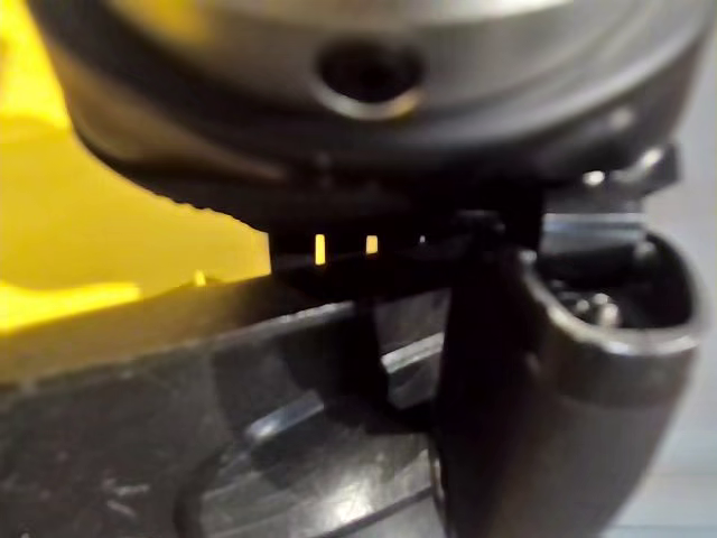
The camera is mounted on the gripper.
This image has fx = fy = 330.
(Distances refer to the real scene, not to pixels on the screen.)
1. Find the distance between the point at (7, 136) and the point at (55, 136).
0.5 inches
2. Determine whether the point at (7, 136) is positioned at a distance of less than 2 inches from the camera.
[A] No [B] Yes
[A]
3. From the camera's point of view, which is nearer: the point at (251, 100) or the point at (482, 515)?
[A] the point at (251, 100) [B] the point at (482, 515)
[A]
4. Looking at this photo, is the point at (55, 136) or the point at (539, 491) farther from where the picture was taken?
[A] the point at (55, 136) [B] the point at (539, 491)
[A]
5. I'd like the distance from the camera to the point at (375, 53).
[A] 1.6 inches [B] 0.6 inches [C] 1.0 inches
[A]
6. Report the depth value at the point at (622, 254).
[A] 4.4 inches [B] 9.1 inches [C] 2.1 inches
[C]
